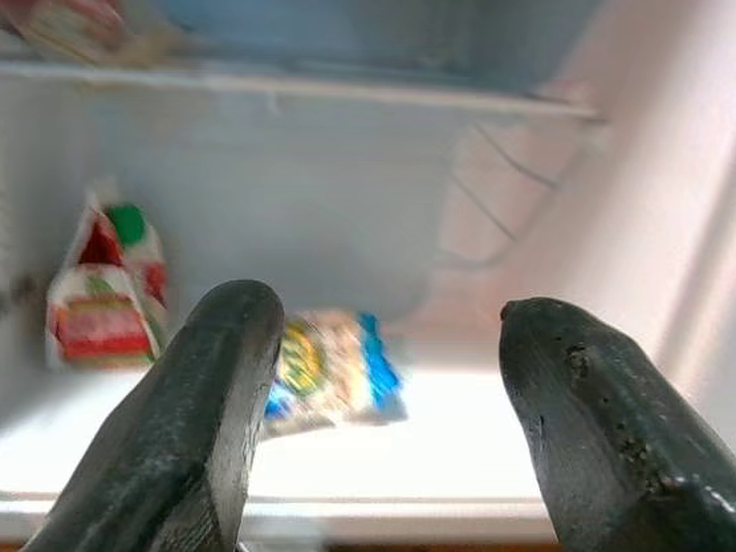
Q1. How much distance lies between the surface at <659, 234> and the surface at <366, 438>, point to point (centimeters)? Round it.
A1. 18 cm

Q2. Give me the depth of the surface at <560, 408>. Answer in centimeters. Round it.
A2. Close to 8 cm.

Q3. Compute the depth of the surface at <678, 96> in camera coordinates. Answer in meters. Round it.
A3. Estimated at 0.24 m.

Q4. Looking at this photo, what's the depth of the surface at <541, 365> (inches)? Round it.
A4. Somewhere near 3 in.

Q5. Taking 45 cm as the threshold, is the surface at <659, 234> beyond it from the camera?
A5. no

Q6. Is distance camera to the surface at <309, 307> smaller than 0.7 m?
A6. yes

